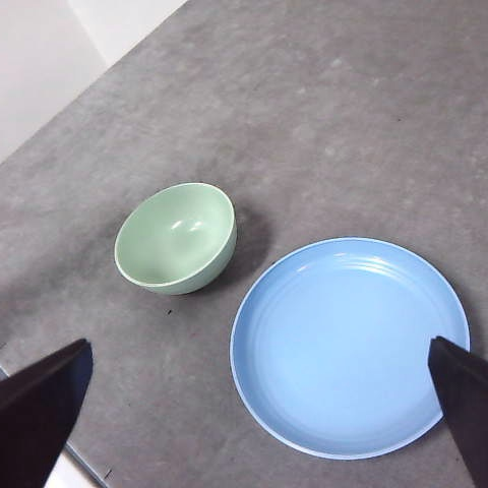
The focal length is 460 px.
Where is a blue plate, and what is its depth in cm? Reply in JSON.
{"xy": [337, 325], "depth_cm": 41.8}
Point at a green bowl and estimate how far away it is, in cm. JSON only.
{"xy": [176, 243], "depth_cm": 54.7}
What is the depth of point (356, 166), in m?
0.54
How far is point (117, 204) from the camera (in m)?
0.62
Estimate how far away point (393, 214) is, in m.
0.48
